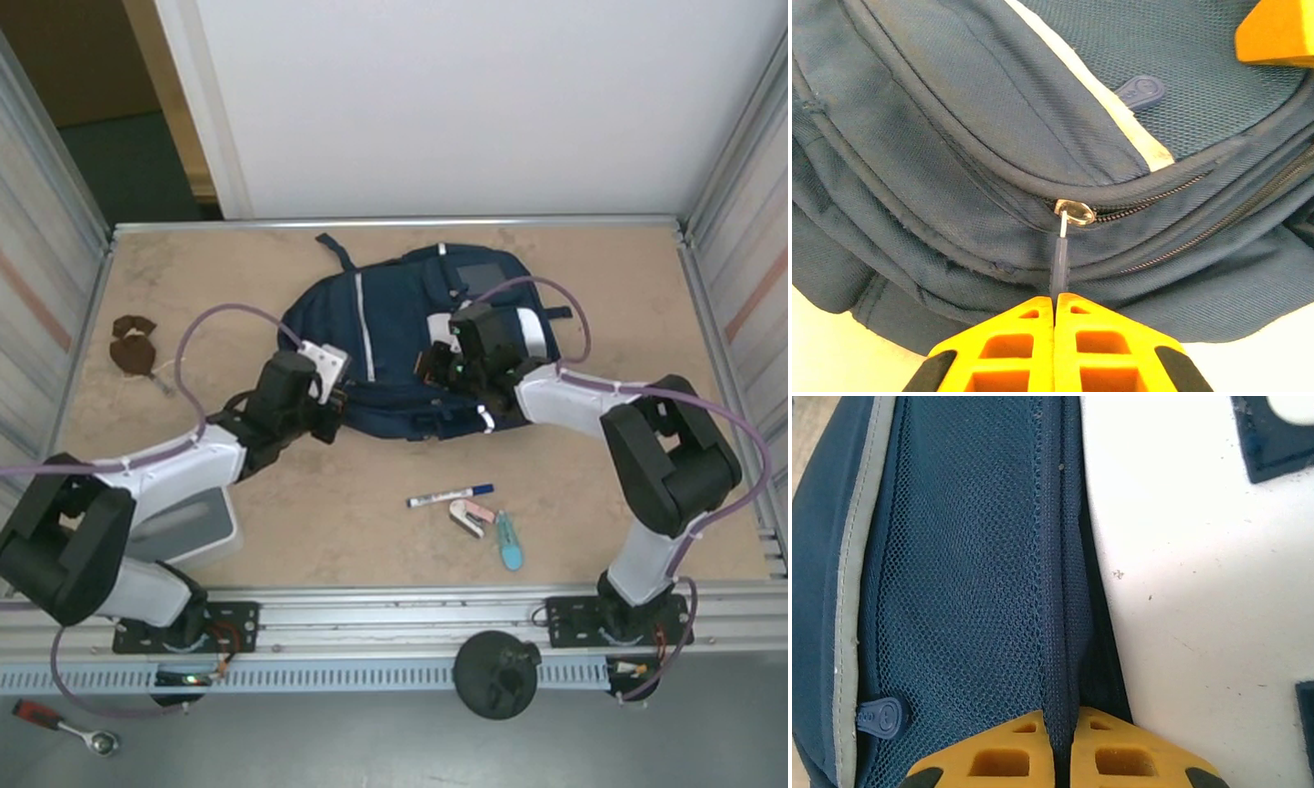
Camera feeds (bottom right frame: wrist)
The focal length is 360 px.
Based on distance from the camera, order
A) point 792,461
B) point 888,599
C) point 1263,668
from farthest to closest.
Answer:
1. point 792,461
2. point 888,599
3. point 1263,668

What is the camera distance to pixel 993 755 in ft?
0.23

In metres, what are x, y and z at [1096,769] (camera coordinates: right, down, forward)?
(0.008, 0.032, 0.063)

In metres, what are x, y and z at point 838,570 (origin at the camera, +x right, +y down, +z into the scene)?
(-0.080, -0.008, 0.136)

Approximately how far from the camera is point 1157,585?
0.251 feet

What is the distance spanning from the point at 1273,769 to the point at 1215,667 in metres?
0.02

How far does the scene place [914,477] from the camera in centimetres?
13.7

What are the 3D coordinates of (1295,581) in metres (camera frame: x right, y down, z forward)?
(0.043, -0.002, 0.062)

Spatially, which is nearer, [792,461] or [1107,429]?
[1107,429]

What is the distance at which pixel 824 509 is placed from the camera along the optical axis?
157 millimetres

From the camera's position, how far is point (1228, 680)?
0.223ft

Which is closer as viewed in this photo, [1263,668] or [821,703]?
[1263,668]

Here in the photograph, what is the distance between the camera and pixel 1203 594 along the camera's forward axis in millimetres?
71

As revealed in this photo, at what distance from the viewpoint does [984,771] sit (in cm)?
7.0

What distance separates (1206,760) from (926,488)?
121 millimetres

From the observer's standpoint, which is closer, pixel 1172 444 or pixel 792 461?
pixel 1172 444

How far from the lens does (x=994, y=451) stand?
112mm

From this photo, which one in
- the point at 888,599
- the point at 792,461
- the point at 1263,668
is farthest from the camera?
the point at 792,461

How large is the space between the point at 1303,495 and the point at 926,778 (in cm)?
8.2

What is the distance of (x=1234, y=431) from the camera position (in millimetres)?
69

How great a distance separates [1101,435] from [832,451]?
5.42 inches
